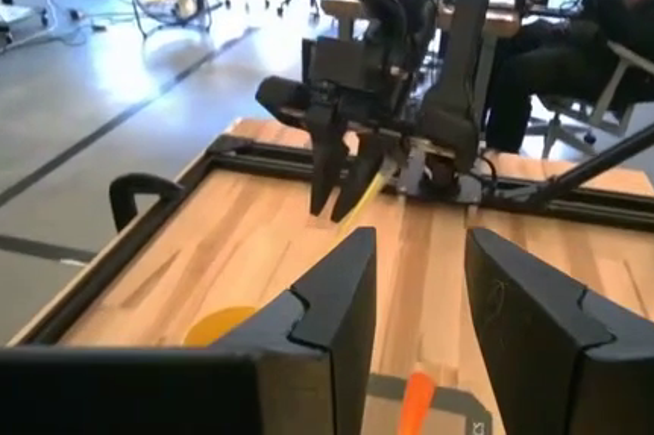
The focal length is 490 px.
How far must the jaws travel forward to reach the level of the yellow cup, in m?
=> 0.240 m
side-to-side offset of the yellow cup from fingertips
I need it in m.
=> left by 0.152 m
